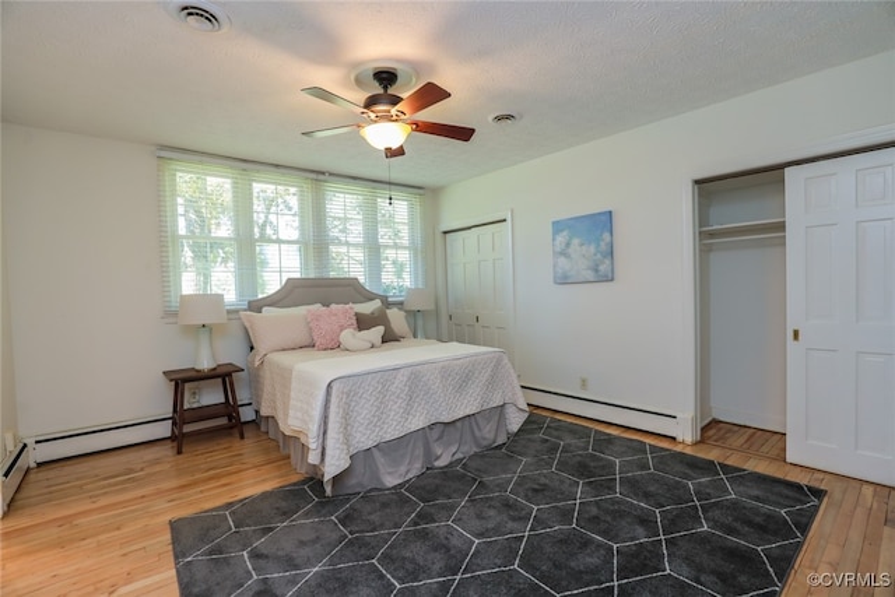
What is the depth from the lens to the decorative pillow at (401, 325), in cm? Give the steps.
Edge pixels: (394, 307), (405, 338)
Physical span across the line of sight ≈ 33.9 cm
Apparent span = √((405 − 394)² + (338 − 307)²) = 33 px
Focal length ≈ 430 px
Distance = focal length × physical span / apparent span = 430 × 33.9 / 33 = 441.7 cm
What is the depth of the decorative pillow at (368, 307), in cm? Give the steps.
Edge pixels: (354, 310), (382, 304)
Physical span across the line of sight ≈ 30.4 cm
Apparent span = √((382 − 354)² + (310 − 304)²) = 29 px
Distance = focal length × physical span / apparent span = 430 × 30.4 / 29 = 450.8 cm
